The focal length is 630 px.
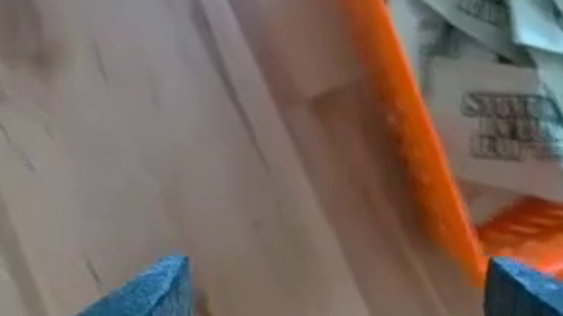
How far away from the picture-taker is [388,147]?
20.3 cm

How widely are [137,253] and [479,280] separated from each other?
0.102 m

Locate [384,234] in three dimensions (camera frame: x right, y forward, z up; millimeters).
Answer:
(33, 198, -24)

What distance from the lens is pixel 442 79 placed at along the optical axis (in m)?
0.182

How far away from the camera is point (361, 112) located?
205 millimetres

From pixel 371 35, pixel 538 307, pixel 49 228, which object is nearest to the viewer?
pixel 538 307

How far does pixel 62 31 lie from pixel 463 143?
0.426 feet

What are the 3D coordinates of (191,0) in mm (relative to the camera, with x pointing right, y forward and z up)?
(-29, 208, 52)

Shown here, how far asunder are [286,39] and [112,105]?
0.060 meters

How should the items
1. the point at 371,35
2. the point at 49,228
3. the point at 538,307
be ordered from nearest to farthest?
1. the point at 538,307
2. the point at 371,35
3. the point at 49,228

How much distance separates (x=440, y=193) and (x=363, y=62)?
75 mm

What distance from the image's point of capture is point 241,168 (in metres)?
0.198

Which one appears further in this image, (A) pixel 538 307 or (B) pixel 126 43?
(B) pixel 126 43

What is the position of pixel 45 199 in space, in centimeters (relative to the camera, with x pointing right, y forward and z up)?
(-7.2, 19.2, -1.3)

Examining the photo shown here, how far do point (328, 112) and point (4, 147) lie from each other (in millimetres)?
102

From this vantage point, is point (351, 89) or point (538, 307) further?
point (351, 89)

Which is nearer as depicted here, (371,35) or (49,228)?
(371,35)

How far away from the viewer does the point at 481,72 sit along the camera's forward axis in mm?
177

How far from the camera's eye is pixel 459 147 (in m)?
0.182

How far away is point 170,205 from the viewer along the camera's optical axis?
194 mm

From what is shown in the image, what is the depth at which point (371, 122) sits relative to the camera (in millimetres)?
205

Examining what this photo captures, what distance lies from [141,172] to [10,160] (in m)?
0.040

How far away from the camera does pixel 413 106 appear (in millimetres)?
146
